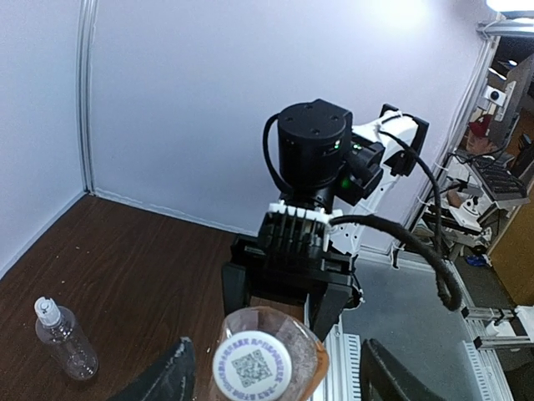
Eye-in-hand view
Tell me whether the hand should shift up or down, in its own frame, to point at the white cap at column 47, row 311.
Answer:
Down
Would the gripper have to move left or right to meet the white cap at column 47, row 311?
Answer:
Left
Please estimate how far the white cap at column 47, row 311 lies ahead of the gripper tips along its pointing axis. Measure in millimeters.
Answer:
120 mm
